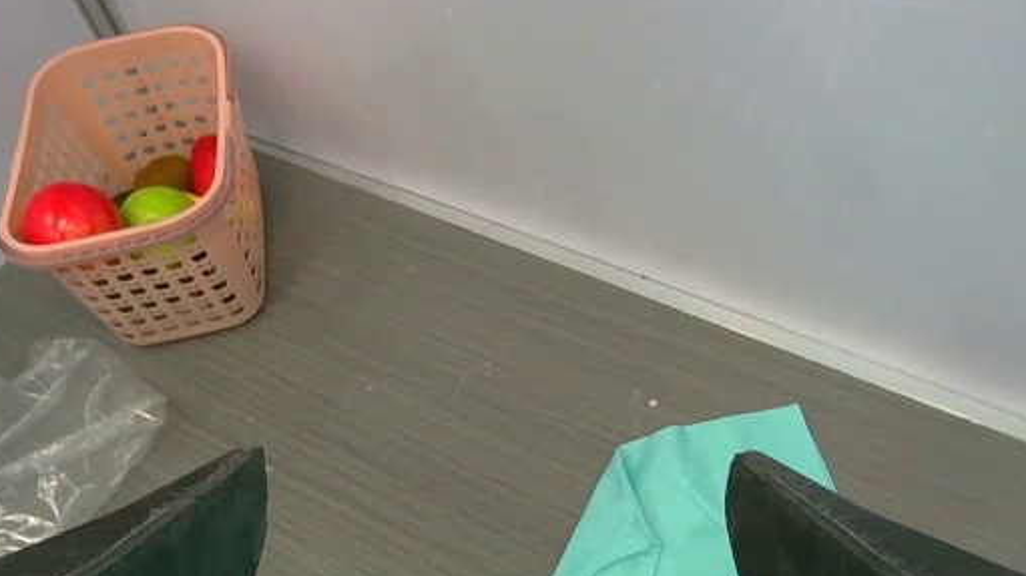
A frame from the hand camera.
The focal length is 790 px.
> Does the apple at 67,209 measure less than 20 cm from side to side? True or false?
true
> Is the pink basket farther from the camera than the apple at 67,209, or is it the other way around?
pink basket
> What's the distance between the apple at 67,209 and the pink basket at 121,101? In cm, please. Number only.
22.7
